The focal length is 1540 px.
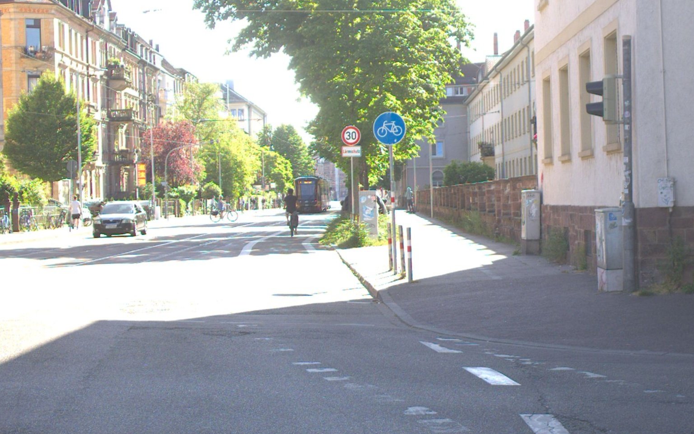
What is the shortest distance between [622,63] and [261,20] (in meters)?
38.6

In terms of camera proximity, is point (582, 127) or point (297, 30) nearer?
point (582, 127)

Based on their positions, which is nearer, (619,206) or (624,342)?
(624,342)

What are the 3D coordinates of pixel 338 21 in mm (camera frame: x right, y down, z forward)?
(-280, -6174, 49090)

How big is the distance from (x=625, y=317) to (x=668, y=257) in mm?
1947

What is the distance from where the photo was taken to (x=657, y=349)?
50.8 ft

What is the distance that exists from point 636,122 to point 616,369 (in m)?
6.64

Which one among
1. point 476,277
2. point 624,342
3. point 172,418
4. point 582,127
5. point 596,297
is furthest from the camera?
point 582,127

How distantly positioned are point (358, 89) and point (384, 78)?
39.9 inches

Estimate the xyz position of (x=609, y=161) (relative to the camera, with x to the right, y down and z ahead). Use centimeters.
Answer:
(400, -85, 2349)

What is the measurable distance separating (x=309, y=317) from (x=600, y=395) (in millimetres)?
8550

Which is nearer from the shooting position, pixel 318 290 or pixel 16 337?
pixel 16 337

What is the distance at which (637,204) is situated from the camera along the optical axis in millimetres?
20023

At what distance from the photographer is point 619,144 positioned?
22.4m

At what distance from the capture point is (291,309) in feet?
69.9

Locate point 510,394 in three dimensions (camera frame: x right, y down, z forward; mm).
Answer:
(1238, 1336, 11690)

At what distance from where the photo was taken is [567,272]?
24.9 m

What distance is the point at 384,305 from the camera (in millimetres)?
22689

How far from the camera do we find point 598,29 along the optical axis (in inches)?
957

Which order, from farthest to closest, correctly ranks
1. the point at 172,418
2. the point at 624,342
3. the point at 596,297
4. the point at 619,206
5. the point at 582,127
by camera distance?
the point at 582,127 → the point at 619,206 → the point at 596,297 → the point at 624,342 → the point at 172,418

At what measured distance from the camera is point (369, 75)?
48.0m

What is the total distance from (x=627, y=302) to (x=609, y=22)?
5474 millimetres

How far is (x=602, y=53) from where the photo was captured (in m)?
24.2
